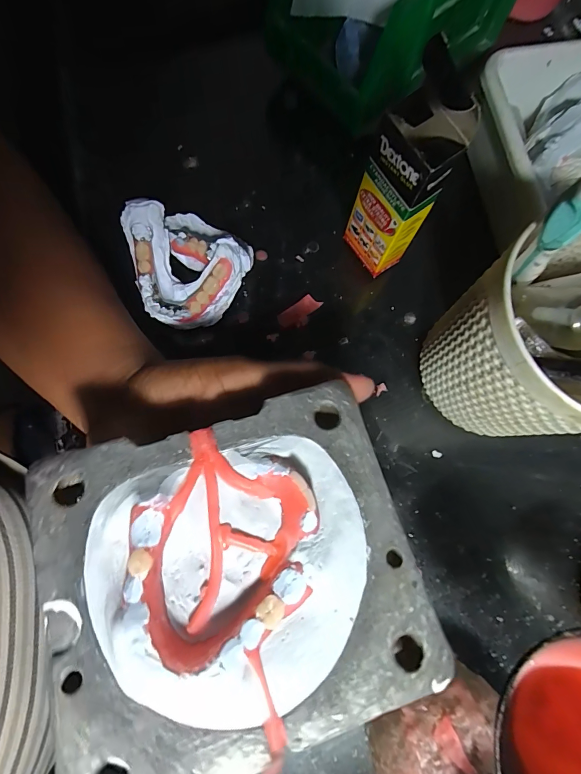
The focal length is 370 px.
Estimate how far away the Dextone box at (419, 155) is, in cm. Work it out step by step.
Endpoints: (460, 75), (353, 252)
Real size ≈ 11.9 cm
Apparent size = sqrt((460 - 353)^2 + (252 - 75)^2) = 207 px
Depth = focal length * real size / apparent size = 370 * 11.9 / 207 = 21.3 cm
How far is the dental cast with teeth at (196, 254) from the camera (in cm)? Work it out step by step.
Endpoints: (120, 217), (241, 285)
Real size ≈ 9.0 cm
Apparent size = sqrt((241 - 120)^2 + (285 - 217)^2) = 139 px
Depth = focal length * real size / apparent size = 370 * 9.0 / 139 = 24.0 cm
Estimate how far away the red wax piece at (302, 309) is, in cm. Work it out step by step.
Endpoints: (282, 328), (320, 301)
Real size ≈ 3.3 cm
Apparent size = sqrt((320 - 282)^2 + (328 - 301)^2) = 47 px
Depth = focal length * real size / apparent size = 370 * 3.3 / 47 = 26.0 cm
